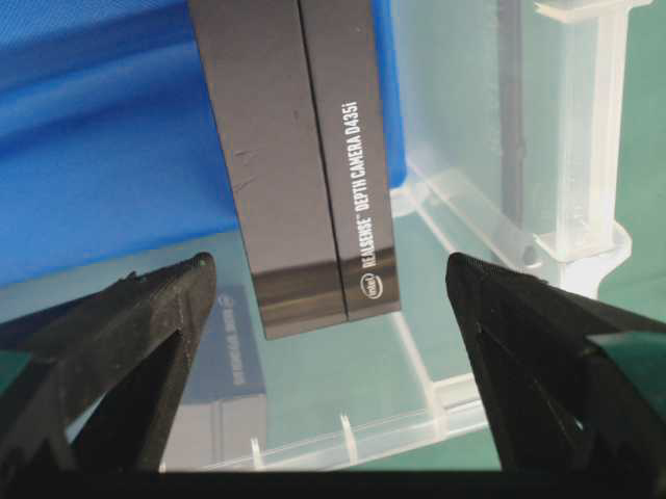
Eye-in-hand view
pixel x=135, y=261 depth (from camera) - 32.9cm
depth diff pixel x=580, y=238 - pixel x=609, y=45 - 3.0cm
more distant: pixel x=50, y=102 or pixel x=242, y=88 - Pixel x=50, y=102
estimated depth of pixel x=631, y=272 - 43.9cm
